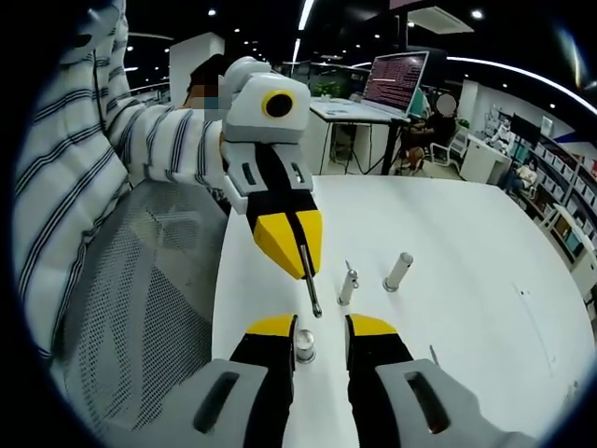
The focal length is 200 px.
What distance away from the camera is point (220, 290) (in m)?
0.25

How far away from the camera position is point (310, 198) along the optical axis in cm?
15.7

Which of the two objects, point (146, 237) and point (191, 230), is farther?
point (191, 230)

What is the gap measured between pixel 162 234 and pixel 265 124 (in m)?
0.22

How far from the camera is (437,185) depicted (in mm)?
549

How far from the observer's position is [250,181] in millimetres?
145

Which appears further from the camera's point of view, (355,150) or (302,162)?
(355,150)

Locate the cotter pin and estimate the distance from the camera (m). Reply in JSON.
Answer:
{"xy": [310, 278], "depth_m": 0.125}

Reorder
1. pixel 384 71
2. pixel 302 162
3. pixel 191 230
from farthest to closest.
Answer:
pixel 384 71 > pixel 191 230 > pixel 302 162

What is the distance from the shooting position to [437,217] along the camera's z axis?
411mm

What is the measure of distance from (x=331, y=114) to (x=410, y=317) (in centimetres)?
48.4

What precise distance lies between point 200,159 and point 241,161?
0.12 meters

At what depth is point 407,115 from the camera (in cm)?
44.2

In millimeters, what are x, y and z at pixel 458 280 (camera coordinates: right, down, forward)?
(262, 92, 272)

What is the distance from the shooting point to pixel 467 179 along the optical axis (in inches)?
99.66

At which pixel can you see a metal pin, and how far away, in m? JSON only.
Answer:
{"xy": [303, 346], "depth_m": 0.148}

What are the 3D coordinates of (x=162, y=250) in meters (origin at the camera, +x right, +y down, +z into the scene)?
(-0.213, 0.031, 0.224)

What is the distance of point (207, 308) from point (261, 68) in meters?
0.33

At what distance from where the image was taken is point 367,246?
1.083 ft
